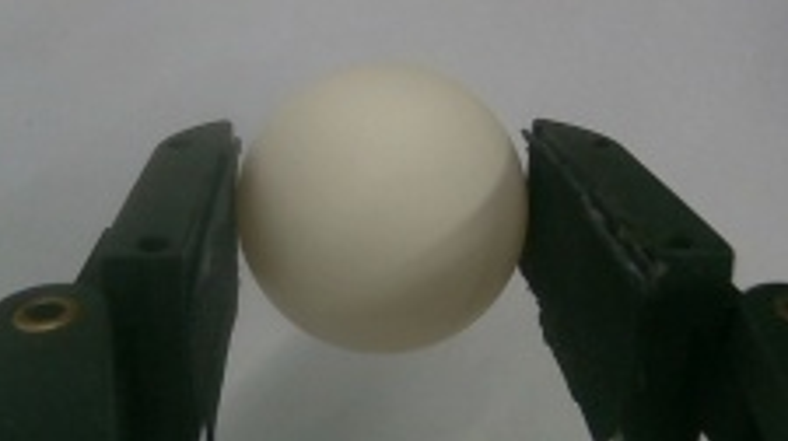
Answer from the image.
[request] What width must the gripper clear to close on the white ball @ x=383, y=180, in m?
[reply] 0.035 m.
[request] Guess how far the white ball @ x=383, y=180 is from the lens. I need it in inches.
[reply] 3.0 in.
